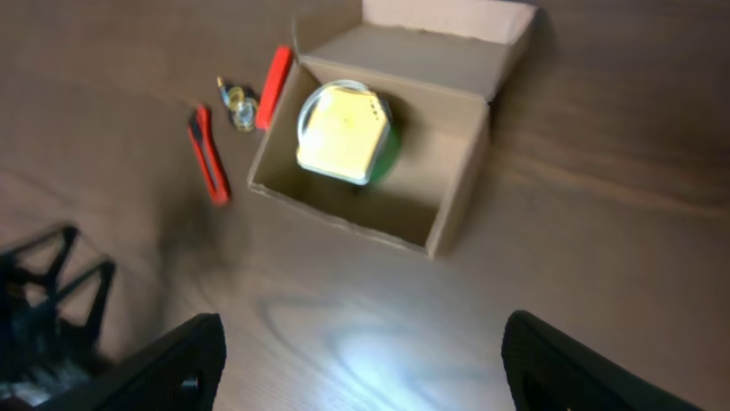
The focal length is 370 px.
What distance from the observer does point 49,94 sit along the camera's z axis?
2.168ft

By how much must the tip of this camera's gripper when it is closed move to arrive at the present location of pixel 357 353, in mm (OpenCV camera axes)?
(-4, 125, 302)

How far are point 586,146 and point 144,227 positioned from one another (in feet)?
1.857

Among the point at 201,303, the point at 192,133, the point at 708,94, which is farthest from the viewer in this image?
the point at 192,133

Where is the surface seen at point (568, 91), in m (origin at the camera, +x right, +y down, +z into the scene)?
(0.209, -0.113, 0.370)

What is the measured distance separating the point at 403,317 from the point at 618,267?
0.676 feet

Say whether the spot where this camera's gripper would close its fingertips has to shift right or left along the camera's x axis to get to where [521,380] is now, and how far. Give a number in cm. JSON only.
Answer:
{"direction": "right", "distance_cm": 3.7}

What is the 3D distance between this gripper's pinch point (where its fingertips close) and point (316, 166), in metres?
0.261

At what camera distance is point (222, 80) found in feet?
1.726

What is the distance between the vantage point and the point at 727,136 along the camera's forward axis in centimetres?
32.1

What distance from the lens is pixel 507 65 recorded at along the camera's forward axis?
363mm

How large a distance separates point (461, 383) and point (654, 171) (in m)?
0.266

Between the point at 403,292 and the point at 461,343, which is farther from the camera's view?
the point at 403,292

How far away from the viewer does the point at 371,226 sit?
0.413 m

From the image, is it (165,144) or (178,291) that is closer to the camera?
(178,291)

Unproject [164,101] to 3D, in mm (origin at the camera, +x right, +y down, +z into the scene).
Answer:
(-299, -156, 559)

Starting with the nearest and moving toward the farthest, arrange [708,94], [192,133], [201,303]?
[708,94] < [201,303] < [192,133]

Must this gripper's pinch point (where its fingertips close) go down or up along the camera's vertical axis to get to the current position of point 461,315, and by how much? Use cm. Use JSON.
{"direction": "down", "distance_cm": 7.6}

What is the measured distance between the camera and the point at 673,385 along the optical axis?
304 mm

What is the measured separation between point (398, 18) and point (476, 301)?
33.0 cm

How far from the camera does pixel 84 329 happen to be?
327 mm

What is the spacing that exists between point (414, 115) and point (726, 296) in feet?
1.013

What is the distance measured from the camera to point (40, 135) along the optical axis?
650mm

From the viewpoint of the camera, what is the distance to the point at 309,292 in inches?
16.80

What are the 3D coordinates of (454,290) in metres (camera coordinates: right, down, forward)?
(0.094, 0.088, 0.374)

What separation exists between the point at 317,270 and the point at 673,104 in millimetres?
389
